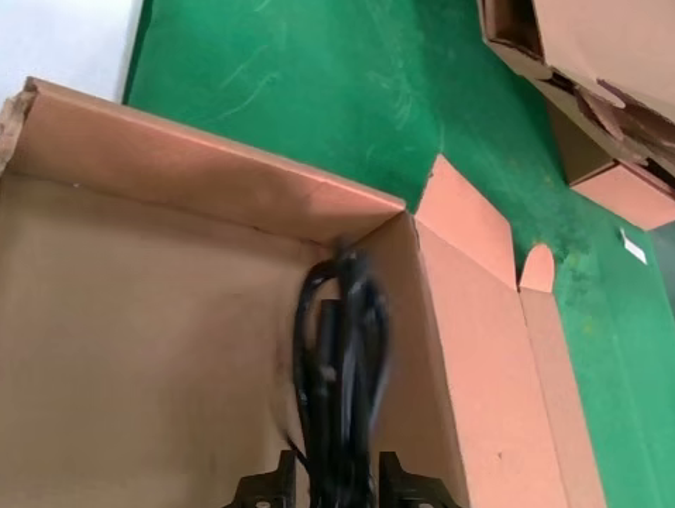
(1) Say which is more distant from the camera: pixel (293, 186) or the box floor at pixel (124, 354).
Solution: pixel (293, 186)
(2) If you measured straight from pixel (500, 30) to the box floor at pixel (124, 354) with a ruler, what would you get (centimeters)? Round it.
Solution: 33 cm
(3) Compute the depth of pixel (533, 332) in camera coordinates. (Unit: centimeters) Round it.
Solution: 41 cm
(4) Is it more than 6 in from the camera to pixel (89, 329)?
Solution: yes
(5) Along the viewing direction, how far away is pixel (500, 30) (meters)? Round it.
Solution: 0.39 m
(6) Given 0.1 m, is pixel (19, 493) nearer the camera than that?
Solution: no
